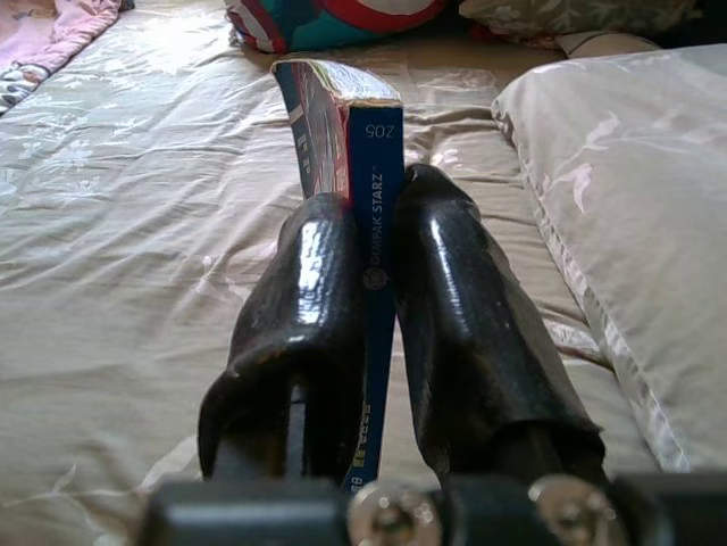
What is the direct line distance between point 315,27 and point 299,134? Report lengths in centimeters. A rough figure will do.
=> 83
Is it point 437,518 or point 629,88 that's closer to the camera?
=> point 437,518
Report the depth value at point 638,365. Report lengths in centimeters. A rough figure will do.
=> 33
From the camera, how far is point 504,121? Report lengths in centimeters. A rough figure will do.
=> 66
